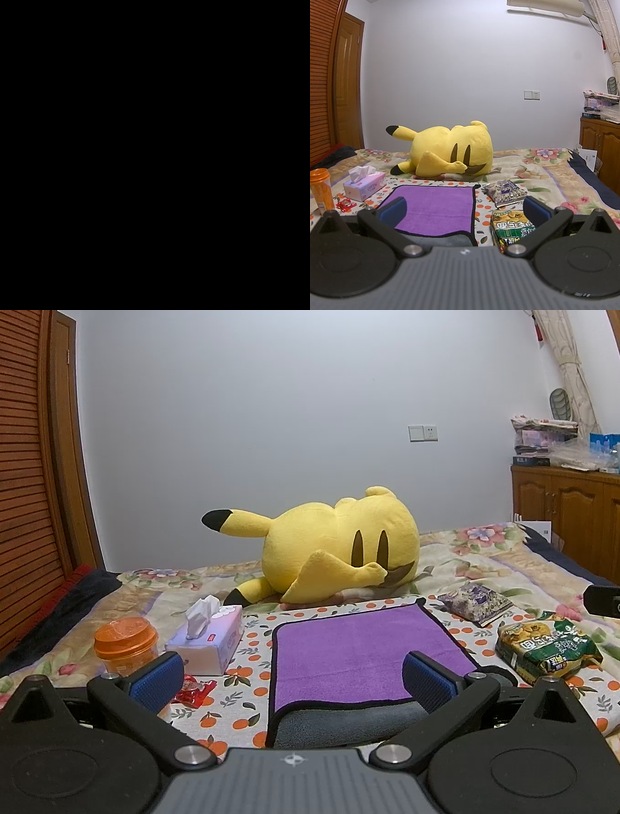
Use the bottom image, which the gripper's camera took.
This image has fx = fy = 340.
### Check which of the purple towel @ x=356, y=652 and the orange-lidded jar @ x=126, y=646 is farther from the camera.
The purple towel

### How much is the distance from the purple packet @ x=477, y=602 to the yellow plush toy @ x=338, y=556?
Around 32.8 cm

### Less than 20 cm between the lens and the green snack bag @ x=548, y=648? Yes or no?
No

